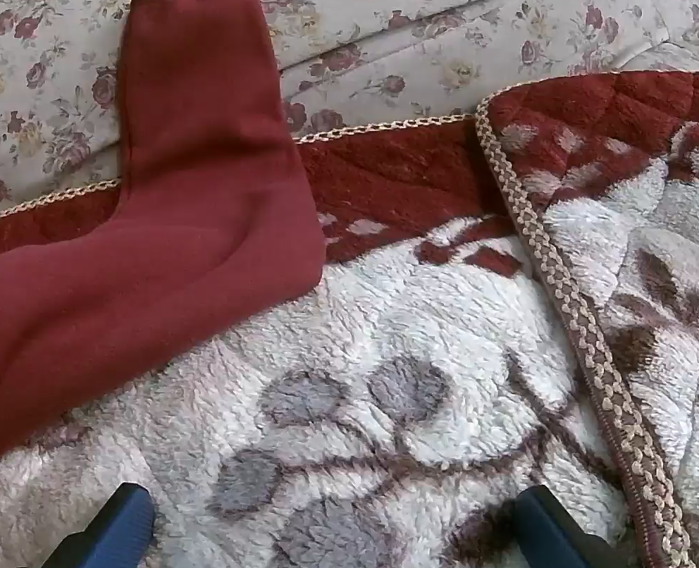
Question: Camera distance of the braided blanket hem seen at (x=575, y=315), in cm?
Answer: Approximately 14.8 cm.

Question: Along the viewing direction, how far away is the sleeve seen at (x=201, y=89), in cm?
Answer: Approximately 22.9 cm.

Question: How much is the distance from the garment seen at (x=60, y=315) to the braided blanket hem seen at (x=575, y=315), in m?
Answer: Approximately 0.174 m.

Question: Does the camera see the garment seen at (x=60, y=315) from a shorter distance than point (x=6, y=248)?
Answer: Yes.

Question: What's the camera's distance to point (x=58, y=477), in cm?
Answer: Approximately 9.8 cm.

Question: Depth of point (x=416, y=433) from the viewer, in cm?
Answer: Approximately 11.4 cm.

